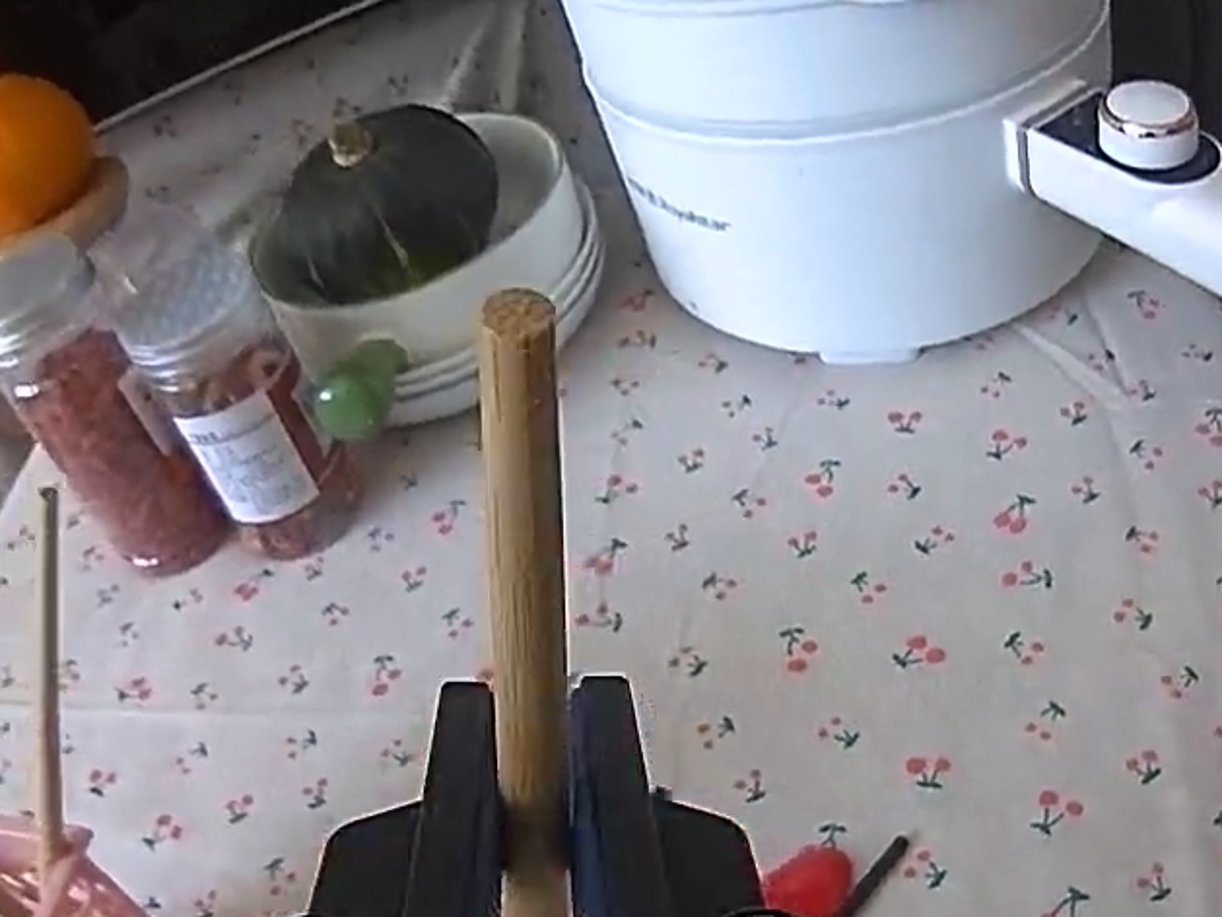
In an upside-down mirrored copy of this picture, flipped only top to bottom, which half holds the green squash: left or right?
Left

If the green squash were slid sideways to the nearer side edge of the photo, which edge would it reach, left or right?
Left

